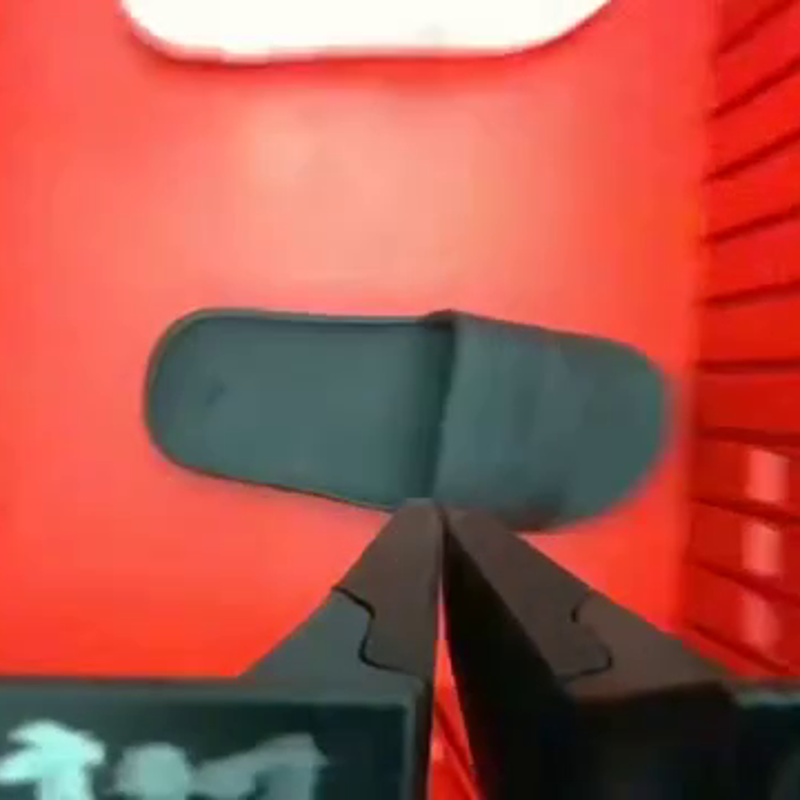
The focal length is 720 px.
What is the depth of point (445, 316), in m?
0.31
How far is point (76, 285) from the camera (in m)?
0.33
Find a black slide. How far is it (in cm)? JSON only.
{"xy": [474, 412], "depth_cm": 30.4}
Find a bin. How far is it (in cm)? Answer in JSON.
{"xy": [745, 185], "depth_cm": 32.7}
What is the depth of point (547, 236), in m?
0.36
